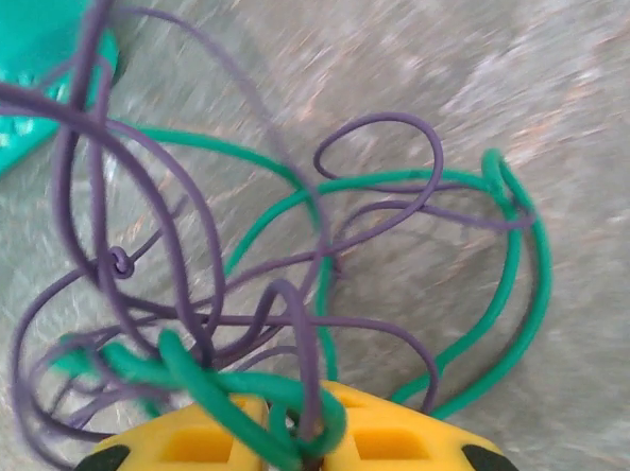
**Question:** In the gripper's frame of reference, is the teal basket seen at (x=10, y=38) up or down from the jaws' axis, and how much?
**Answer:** Up: 7.4 centimetres.

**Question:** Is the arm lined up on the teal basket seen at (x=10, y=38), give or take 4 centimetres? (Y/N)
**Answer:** N.

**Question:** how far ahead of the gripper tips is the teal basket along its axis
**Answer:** Approx. 5.5 centimetres.

